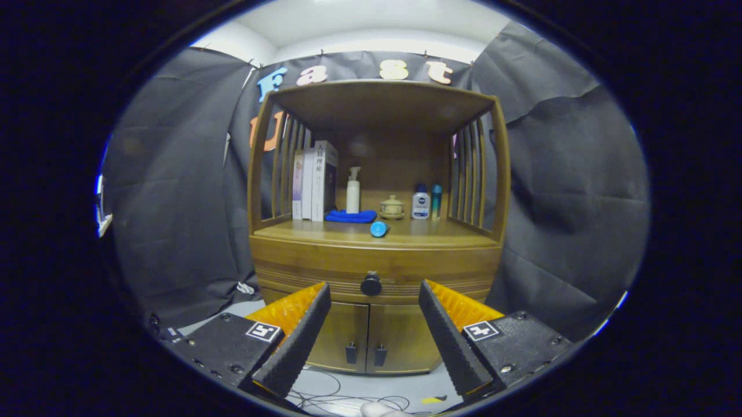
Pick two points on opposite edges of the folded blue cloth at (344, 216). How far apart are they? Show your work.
True size ≈ 16.0 cm
Edge pixels: (325, 216), (376, 216)
Size in pixels = 376 - 325 = 51 px
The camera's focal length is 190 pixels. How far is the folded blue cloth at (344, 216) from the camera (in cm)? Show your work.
Distance = focal length · true size / size in pixels = 190 · 16.0 / 51 = 59.6 cm
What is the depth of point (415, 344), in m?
0.357
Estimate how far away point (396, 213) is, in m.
0.621
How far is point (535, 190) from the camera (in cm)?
58.8
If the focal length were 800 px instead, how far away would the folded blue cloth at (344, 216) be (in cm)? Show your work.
Distance = focal length · true size / size in pixels = 800 · 16.0 / 51 = 251.0 cm
